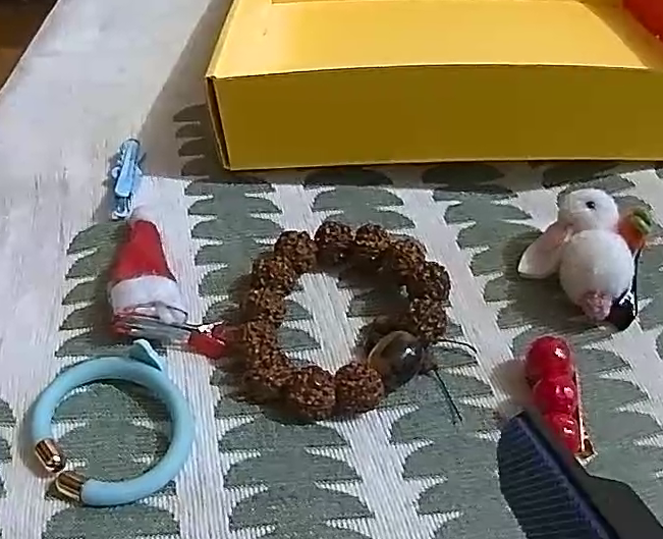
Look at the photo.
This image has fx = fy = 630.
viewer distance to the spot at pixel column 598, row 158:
31.1 centimeters
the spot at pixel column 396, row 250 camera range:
26.9 centimeters
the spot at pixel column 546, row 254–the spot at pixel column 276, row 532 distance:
17.1 centimeters
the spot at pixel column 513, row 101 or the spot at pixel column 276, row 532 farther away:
the spot at pixel column 513, row 101
